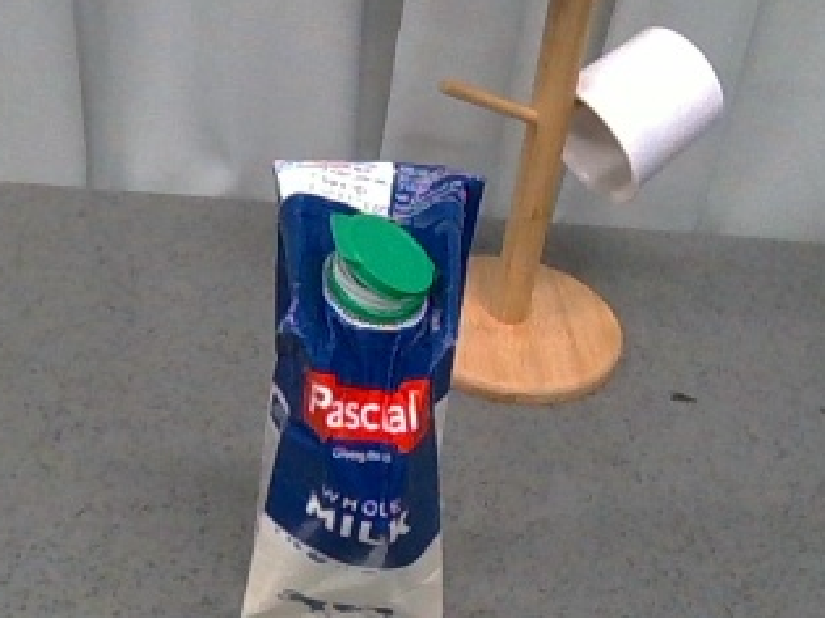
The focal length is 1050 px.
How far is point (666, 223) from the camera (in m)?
0.722
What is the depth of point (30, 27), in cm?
66.7
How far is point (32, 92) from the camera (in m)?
0.692
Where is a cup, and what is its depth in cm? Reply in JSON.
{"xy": [648, 95], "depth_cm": 51.8}
